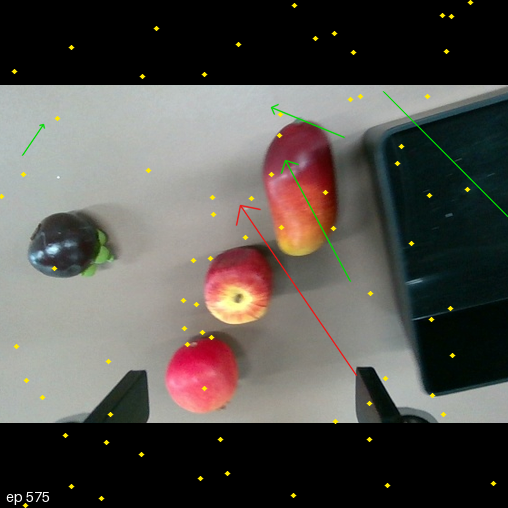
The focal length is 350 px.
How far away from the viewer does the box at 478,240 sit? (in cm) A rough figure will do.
36 cm
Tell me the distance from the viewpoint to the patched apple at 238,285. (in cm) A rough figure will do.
32 cm
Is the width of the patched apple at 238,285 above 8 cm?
No
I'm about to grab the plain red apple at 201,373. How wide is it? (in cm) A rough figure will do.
8 cm
